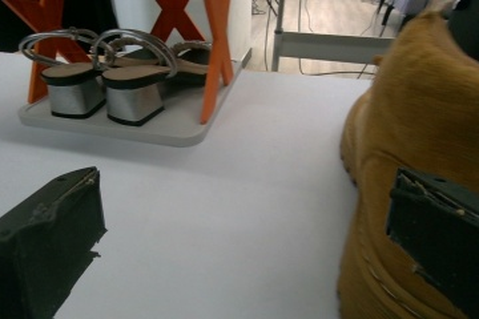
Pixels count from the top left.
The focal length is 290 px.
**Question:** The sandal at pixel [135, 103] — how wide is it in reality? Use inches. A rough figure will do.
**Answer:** 3 inches

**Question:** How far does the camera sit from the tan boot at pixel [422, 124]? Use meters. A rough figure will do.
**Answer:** 0.12 meters

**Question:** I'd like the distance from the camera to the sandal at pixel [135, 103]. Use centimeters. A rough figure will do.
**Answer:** 31 centimeters

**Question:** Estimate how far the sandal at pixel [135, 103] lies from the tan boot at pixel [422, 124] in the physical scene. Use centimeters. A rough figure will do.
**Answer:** 26 centimeters

